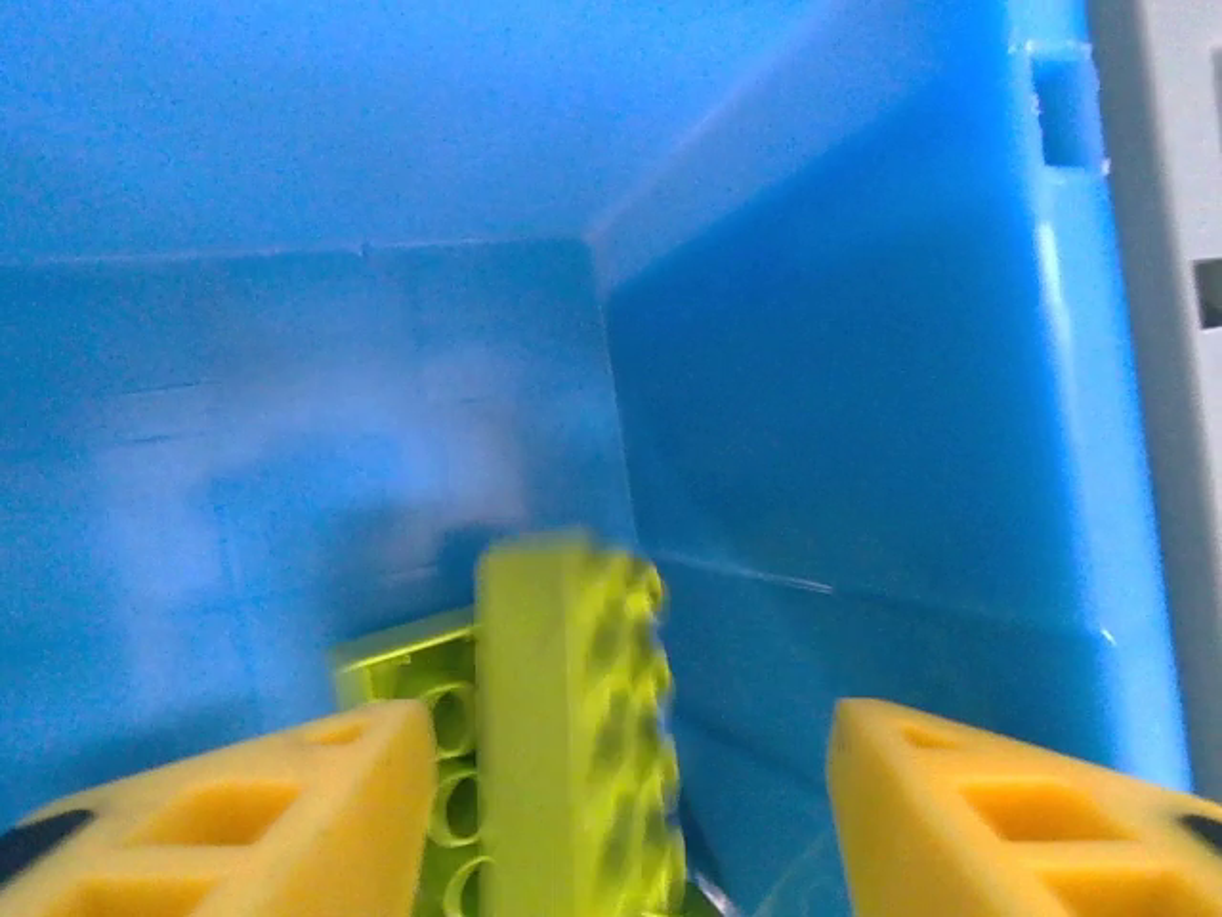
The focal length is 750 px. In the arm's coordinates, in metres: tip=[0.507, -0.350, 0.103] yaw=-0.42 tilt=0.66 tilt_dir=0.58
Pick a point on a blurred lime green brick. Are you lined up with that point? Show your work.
Blurred lime green brick: at (571, 723)
Spot straight below the gripper: (567, 699)
Error right in the image: about 0.000 m
Error up in the image: about -0.003 m
Image right, in the arm's axes = (cos(yaw), sin(yaw)) = (cos(-0.42), sin(-0.42)) = (0.913, -0.408)
Image up, in the arm's axes = (-sin(yaw), cos(yaw)) = (0.408, 0.913)
Move = error right * image right + error up * image up = 0.000 * (0.913, -0.408) + (-0.003) * (0.408, 0.913) = (-0.001, -0.003) m
Goal = tip + move = (0.507, -0.350) + (-0.001, -0.003) = (0.506, -0.353) m
Distance to move = sqrt((-0.001)^2 + (-0.003)^2) = 0.003 m
Lined up (within 0.02 m)? 0.003 < 0.02, so yes
